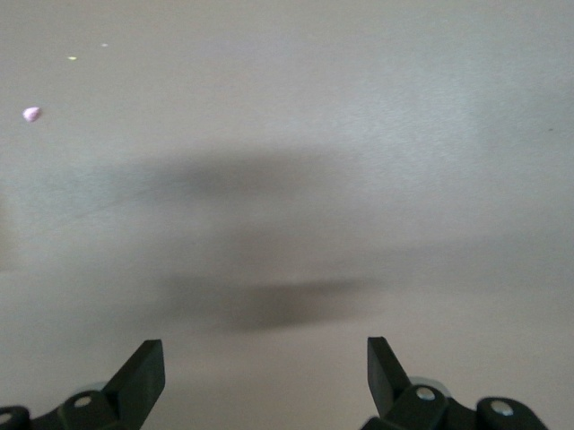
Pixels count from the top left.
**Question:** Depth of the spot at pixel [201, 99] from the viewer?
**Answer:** 21.8 cm

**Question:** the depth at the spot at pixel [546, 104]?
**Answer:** 20.4 cm

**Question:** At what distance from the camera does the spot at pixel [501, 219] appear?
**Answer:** 21.6 cm

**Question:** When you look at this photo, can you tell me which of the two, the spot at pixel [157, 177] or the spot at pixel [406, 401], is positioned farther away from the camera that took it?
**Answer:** The spot at pixel [157, 177]

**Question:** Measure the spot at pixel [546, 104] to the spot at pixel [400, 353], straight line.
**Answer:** 18.0 cm

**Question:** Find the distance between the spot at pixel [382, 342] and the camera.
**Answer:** 14.0 cm

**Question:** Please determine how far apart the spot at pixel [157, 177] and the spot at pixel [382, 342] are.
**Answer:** 17.0 cm

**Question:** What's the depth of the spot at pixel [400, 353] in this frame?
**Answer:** 23.5 cm

